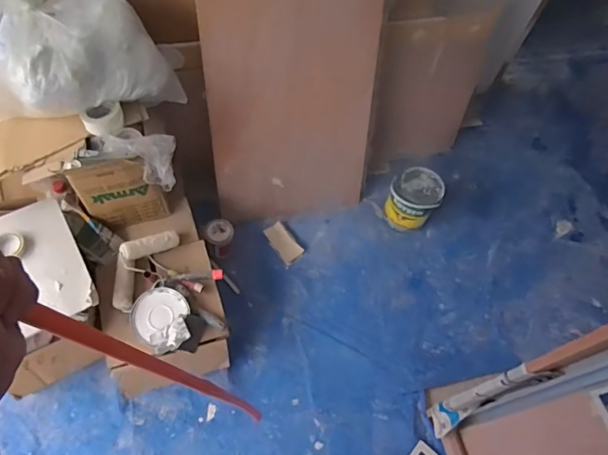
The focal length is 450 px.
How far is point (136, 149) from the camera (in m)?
1.216
